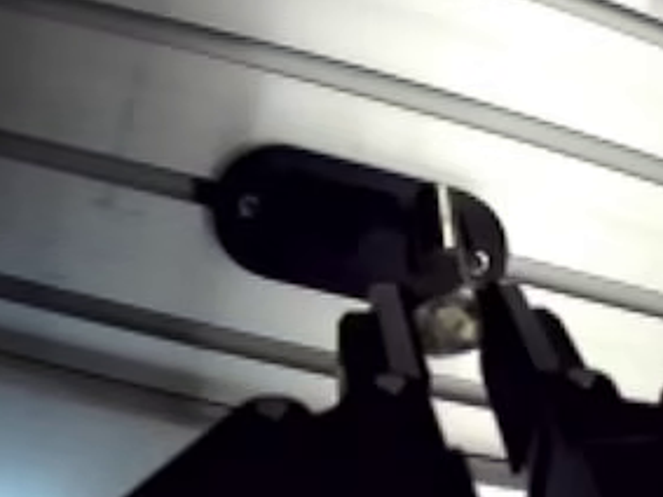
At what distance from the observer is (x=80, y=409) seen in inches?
11.93

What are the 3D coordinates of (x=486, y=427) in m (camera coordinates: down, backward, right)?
(0.069, -0.340, 0.060)

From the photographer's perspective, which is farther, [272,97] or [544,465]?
[272,97]

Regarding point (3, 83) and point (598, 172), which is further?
point (598, 172)

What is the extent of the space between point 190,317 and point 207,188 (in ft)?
0.149

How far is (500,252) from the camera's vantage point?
0.311 m

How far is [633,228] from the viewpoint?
328mm

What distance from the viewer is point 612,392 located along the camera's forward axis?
5.45 inches

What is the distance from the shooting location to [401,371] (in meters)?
0.143

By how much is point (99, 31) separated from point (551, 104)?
160mm

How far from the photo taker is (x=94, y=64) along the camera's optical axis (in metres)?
0.290

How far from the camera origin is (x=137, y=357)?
31.4 centimetres

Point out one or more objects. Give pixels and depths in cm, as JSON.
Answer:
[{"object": "bolt", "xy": [443, 242], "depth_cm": 18.9}, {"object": "tabletop", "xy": [76, 66], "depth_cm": 29.0}, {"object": "black oval plate", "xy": [303, 214], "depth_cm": 29.8}]

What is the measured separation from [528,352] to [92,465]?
8.10 inches

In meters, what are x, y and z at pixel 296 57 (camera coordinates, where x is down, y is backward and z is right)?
(-0.065, -0.304, -0.012)

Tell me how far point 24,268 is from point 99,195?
1.47 inches

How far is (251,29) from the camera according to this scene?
29.4 centimetres

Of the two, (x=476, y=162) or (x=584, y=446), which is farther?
(x=476, y=162)
